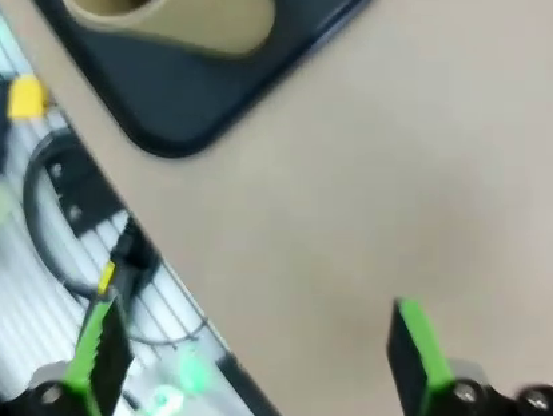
<question>Find out if the spot at pixel [299, 27] is farther than 9.7 in from the camera
Return a boolean.</question>
<answer>true</answer>
<question>Calculate the distance from the spot at pixel [59, 242] to the spot at pixel [135, 249].</question>
<answer>6.0 in</answer>
<question>Estimate the distance that separates the spot at pixel [291, 320] and the spot at pixel [299, 27].</question>
<answer>8.9 in</answer>
<question>Along the viewing direction, how far away is the spot at pixel [193, 191]?</question>
<answer>15.3 in</answer>
<question>For this image, determine the depth of the spot at pixel [70, 351].</question>
<answer>25.2 in</answer>
<question>how far away is the spot at pixel [186, 357] from the camera in this shot</question>
<answer>23.0 in</answer>
